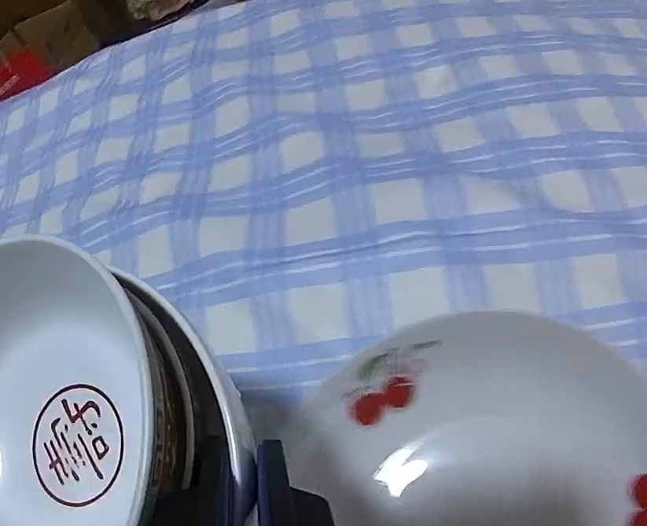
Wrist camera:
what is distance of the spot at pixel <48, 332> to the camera 14 cm
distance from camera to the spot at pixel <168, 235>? 29 cm
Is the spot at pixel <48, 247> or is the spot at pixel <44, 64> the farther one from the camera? the spot at pixel <44, 64>
